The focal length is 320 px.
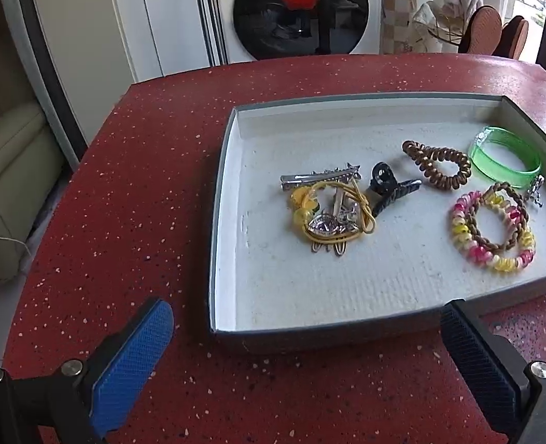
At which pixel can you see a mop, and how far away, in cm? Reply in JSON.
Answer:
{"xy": [205, 4], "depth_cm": 75.5}

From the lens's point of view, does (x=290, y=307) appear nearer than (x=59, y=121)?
Yes

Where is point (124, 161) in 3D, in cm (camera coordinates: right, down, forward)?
(-16.0, -6.2, 31.2)

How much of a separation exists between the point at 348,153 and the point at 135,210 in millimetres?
190

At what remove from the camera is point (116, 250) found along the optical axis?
0.761 feet

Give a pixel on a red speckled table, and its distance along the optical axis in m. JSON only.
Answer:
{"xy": [301, 424], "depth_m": 0.138}

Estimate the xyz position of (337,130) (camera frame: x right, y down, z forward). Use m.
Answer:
(0.060, -0.085, 0.286)

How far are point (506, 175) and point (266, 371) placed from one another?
9.15 inches

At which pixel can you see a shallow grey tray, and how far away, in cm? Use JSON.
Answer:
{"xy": [224, 175], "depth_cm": 22.4}

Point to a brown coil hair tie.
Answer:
(435, 164)

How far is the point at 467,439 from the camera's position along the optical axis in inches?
4.46

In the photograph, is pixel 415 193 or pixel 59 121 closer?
pixel 415 193

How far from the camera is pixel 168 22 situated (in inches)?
37.67

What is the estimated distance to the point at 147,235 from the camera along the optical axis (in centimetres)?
23.7

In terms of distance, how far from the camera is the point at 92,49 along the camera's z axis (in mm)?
725

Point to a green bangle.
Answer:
[503, 157]

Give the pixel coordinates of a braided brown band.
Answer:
(493, 234)

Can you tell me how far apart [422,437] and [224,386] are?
107 millimetres

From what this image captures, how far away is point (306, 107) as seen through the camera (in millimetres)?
278

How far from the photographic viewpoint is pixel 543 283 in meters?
0.13

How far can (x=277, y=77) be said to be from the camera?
397 millimetres

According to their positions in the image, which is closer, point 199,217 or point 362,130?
point 199,217

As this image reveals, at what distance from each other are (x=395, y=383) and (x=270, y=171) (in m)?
0.18
